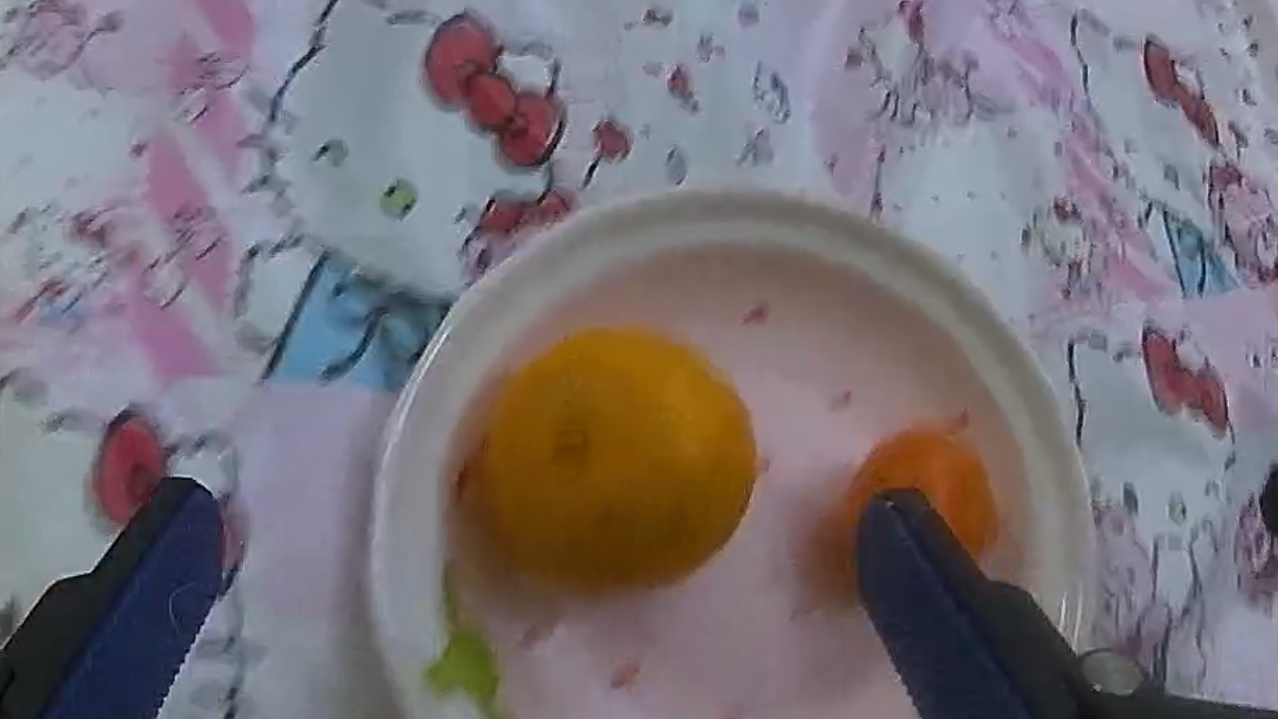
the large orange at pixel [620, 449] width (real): 6.1 cm
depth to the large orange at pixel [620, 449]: 17.8 cm
